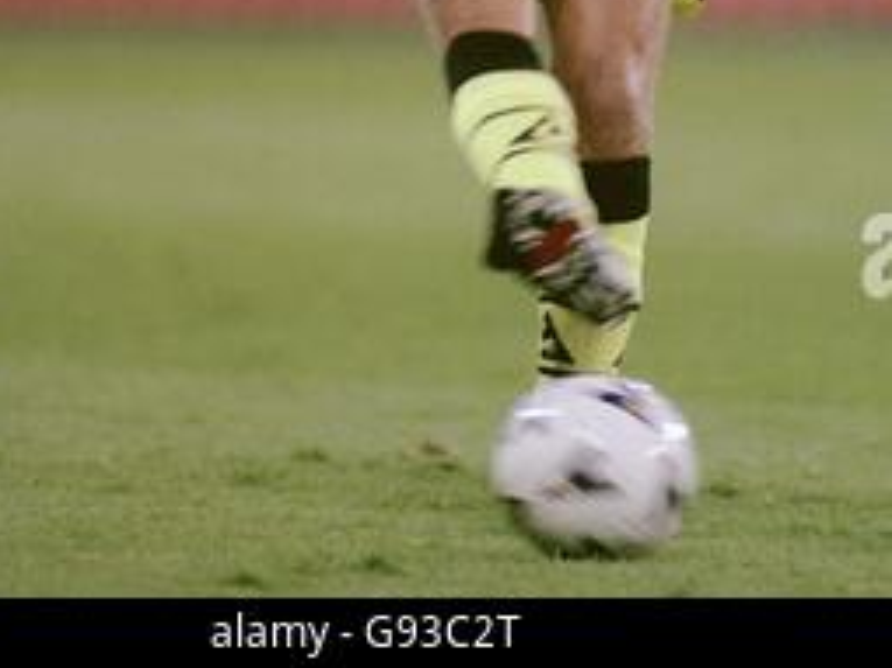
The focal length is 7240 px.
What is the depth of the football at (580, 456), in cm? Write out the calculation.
Edge pixels: (489, 466), (698, 466)
Real size ≈ 27.3 cm
Size in pixels = 698 - 489 = 209 px
Depth = focal length · real size / size in pixels = 7240 · 27.3 / 209 = 945.7 cm
